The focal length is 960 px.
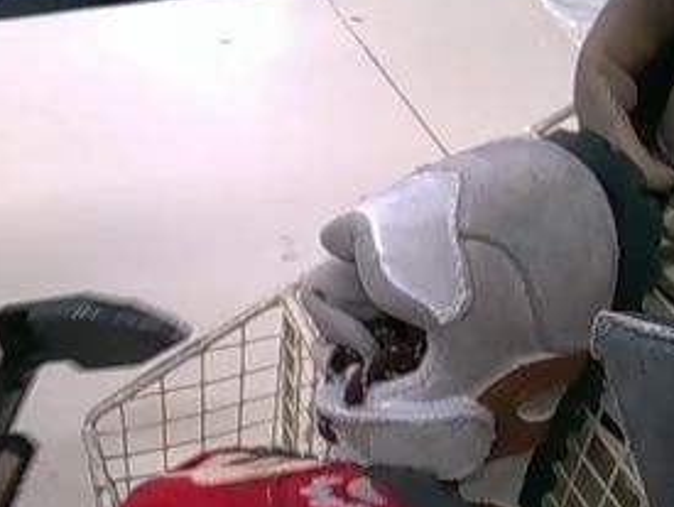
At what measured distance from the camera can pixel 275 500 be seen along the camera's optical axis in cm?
18.2

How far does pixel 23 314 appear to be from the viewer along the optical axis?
28.3 cm

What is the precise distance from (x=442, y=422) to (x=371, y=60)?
49.5 centimetres

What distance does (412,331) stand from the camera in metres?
0.217

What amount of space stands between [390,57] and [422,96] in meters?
0.053

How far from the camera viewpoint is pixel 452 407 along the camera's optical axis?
0.210 meters

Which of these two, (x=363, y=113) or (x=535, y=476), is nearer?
(x=535, y=476)

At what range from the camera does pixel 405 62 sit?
0.676 m

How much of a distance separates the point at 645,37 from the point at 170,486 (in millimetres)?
138

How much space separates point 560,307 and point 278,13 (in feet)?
1.853

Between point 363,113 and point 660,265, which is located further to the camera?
point 363,113

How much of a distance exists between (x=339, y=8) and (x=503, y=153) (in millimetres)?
557

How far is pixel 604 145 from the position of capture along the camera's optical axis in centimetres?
21.3

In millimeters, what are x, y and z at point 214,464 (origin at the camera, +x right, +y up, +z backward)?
(-27, -45, -202)

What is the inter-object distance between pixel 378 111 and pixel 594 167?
0.424 meters

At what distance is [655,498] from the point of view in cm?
9.8

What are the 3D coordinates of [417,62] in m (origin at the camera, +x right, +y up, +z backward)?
(0.052, 0.129, -0.676)

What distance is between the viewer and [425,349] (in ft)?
0.696

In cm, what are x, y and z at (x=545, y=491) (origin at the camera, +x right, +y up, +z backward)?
(5.2, -6.0, -24.7)

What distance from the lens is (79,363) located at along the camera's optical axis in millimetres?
282
